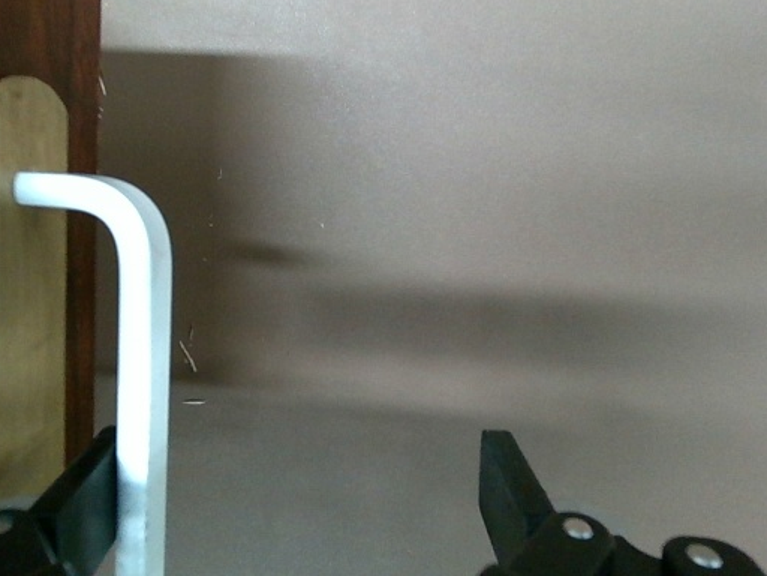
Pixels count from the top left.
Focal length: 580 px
For a straight-on approach to the handle located at (141, 368), shift the end effector 0.035 metres to the left and 0.033 metres up.
